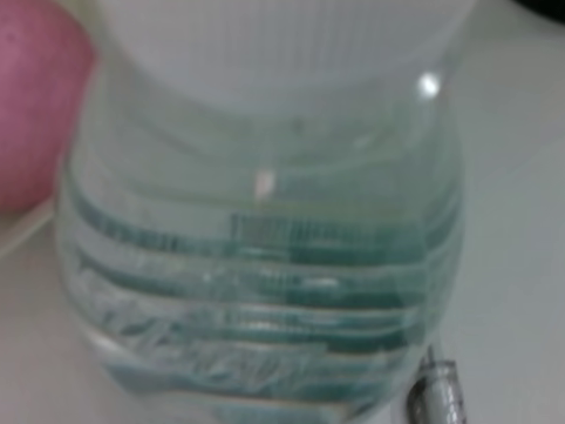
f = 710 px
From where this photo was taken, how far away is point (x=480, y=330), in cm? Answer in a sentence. I'd estimate 22.1 cm.
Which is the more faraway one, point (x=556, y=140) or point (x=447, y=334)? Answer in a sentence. It would be point (x=556, y=140).
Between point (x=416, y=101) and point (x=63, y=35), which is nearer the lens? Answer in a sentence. That would be point (x=63, y=35).
